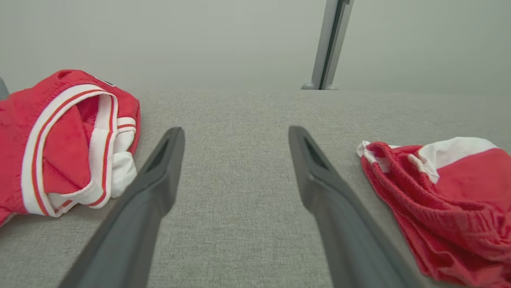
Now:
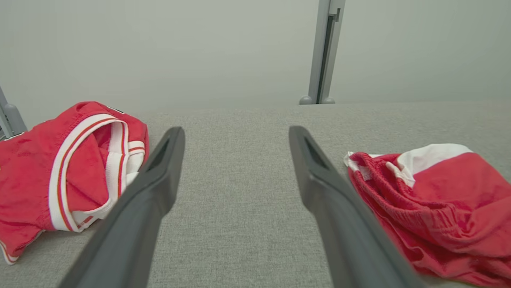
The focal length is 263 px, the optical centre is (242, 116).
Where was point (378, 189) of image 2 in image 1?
[399, 184]
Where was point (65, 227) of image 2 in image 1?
[40, 210]
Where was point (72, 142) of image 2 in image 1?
[51, 115]
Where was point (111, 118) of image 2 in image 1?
[98, 90]
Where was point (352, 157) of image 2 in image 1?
[369, 146]
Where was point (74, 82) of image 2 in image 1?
[64, 54]
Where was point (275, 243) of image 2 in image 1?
[281, 239]
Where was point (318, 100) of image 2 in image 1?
[321, 86]
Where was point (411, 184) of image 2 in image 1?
[434, 180]
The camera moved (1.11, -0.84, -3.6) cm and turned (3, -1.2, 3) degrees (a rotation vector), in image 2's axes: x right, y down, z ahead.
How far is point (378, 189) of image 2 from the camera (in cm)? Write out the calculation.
Same point in image 1: (399, 184)
Lens distortion: small
Corrected for the turn = (399, 184) rotated by (-3, 1.2, -3) degrees = (413, 191)
Parallax in x = 413 - 378 = 35 px
Pixels from centre = 413 - 242 = 171 px
Depth = (focal length * move right - pixels from centre * move ahead) / parallax = (263 * 1.11 - 171 * (-3.6)) / 35 = (291.93 - (-615.6)) / 35 = 907.53 / 35 = 25.9 cm
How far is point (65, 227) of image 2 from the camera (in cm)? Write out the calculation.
Same point in image 1: (40, 210)
Lens distortion: too large to triangulate
Depth by eye ≈ 24.8 cm
